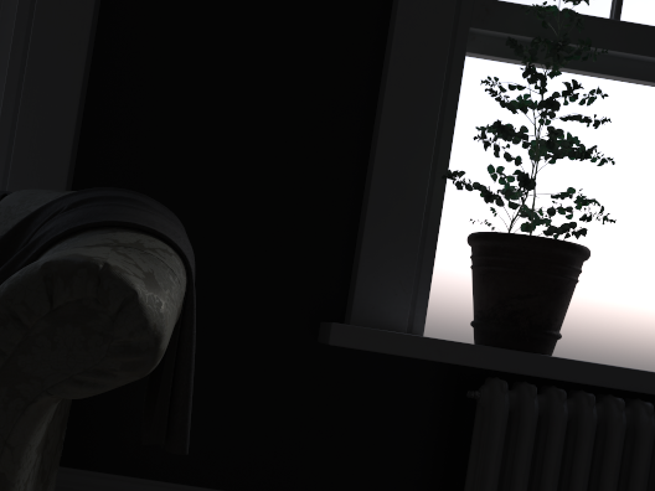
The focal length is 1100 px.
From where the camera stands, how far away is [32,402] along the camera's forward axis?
1.80 metres

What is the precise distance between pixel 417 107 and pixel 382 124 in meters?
0.12

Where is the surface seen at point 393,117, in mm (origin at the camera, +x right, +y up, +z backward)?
(204, 398, -3483)

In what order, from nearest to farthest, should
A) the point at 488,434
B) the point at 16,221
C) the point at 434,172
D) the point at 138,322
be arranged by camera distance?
1. the point at 138,322
2. the point at 16,221
3. the point at 488,434
4. the point at 434,172

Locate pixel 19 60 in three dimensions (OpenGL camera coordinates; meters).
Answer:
(-0.96, 0.58, -3.38)

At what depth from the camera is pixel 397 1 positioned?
3.53 meters

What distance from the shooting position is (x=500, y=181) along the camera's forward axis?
359cm

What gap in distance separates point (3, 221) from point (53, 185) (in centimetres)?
75

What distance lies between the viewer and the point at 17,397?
180 cm

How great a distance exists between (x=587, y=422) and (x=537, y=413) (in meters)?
0.15

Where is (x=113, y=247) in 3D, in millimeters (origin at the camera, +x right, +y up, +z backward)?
(-399, -3, -2029)

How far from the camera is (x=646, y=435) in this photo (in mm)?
3260

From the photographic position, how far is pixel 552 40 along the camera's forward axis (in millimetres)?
3589

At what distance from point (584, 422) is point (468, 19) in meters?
1.30

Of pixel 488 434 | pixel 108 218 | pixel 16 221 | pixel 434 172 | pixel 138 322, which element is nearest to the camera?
pixel 138 322

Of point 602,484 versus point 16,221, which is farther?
point 602,484

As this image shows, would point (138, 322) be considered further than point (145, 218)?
No

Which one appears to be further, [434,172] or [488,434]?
[434,172]

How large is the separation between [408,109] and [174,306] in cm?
170

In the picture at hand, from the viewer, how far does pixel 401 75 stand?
138 inches

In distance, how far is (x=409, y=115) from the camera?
3.49m

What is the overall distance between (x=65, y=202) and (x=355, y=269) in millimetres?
1248

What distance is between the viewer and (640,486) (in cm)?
325
